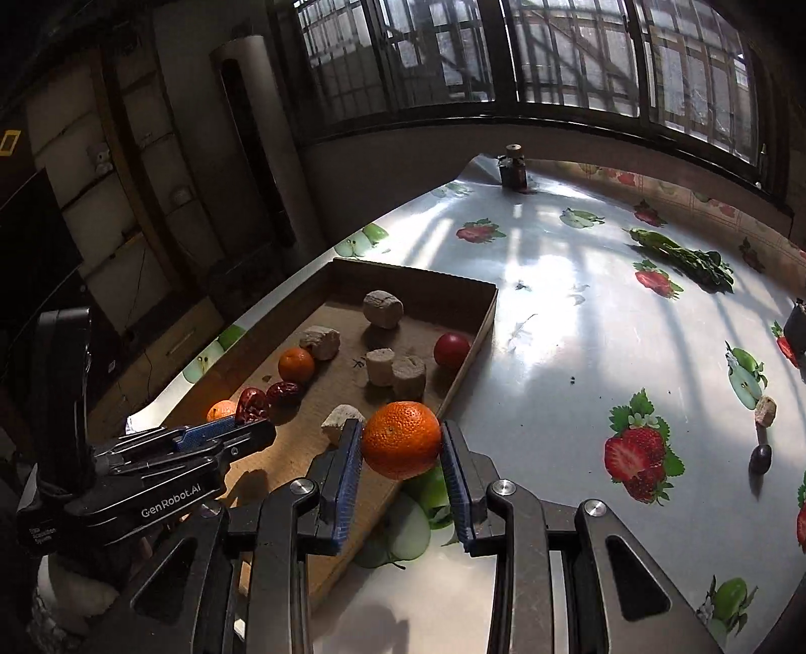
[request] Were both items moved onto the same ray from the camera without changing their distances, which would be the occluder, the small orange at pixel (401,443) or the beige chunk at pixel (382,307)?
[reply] the small orange
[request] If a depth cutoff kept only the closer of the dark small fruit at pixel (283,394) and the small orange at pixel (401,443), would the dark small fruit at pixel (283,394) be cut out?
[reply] yes
